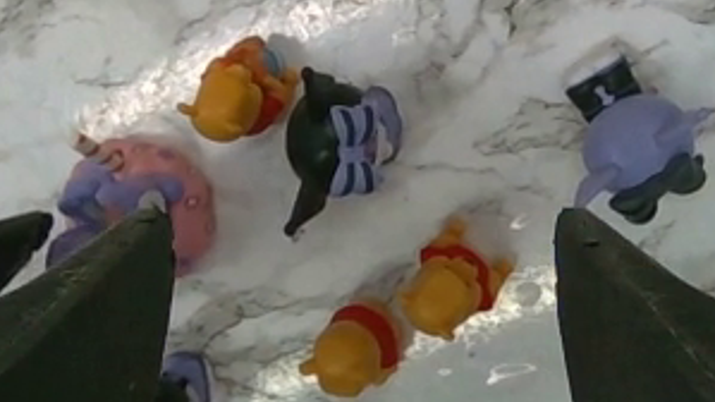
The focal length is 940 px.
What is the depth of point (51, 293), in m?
0.108
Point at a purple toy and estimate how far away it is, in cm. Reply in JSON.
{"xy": [639, 142], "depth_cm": 29.5}
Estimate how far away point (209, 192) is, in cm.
37.1
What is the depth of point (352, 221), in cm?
36.2
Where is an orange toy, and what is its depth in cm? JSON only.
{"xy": [457, 283], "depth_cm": 31.0}
